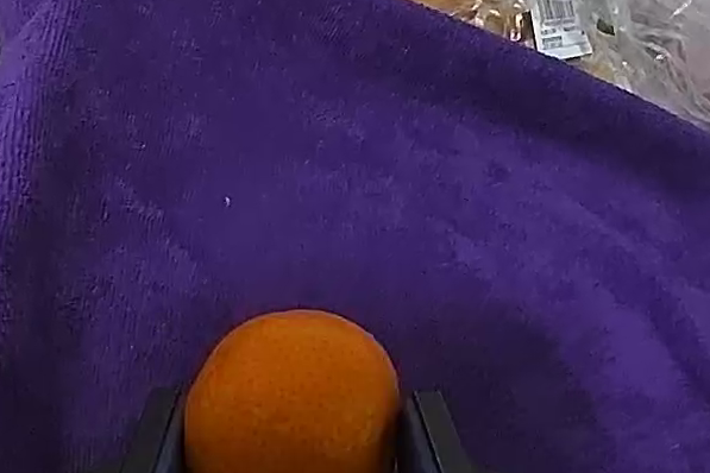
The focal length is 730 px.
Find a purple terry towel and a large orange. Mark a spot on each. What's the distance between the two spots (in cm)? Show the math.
Purple terry towel: at (203, 132), depth: about 19.4 cm
Large orange: at (296, 399), depth: about 10.3 cm
Gap in the image plane: about 5.6 cm
Depth gap = 19.4 - 10.3 = 9.1 cm
Total distance = sqrt(gap in the image plane^2 + depth gap^2) = sqrt(5.6^2 + 9.1^2) = 10.7 cm
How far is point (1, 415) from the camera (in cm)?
10.9
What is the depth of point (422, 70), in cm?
23.4
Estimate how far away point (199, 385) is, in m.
0.11
